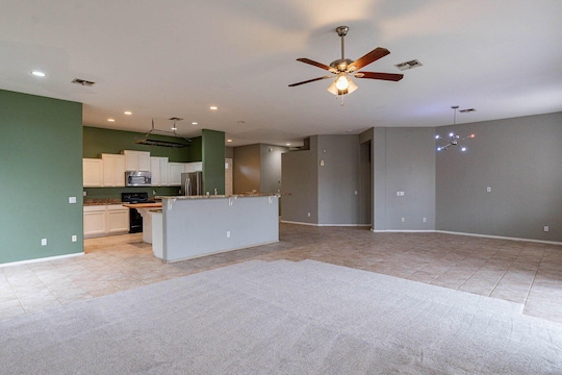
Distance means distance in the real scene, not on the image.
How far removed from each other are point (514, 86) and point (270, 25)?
457cm

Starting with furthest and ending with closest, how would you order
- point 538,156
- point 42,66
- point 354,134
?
point 354,134, point 538,156, point 42,66

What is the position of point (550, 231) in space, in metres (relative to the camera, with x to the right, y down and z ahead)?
(6.20, 1.02, 7.43)

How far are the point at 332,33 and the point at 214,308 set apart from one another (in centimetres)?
319

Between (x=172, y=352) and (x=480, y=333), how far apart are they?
267 cm

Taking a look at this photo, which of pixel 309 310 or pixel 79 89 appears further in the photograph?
pixel 79 89

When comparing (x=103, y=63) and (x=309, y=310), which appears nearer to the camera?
(x=309, y=310)

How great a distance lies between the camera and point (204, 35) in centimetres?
321

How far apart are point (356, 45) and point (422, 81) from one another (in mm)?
1907

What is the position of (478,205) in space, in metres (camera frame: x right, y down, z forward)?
(5.16, 0.48, 8.31)

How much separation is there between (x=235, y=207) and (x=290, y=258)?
5.35 ft

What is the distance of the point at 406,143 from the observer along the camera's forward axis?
898 centimetres

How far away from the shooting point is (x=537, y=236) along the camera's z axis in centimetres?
758

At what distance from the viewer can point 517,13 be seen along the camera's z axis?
9.77 feet

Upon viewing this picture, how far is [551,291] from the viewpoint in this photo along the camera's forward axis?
13.4 feet

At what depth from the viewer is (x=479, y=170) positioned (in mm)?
8276

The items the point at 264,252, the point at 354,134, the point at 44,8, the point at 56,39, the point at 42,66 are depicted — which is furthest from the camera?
the point at 354,134

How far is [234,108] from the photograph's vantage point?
633 centimetres

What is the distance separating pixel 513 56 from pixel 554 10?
1.10 m

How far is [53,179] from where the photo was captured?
5.29 meters

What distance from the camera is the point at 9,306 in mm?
3165

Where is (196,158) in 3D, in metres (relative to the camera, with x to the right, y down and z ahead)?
(-2.83, -0.95, 9.75)

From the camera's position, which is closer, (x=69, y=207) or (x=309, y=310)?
(x=309, y=310)
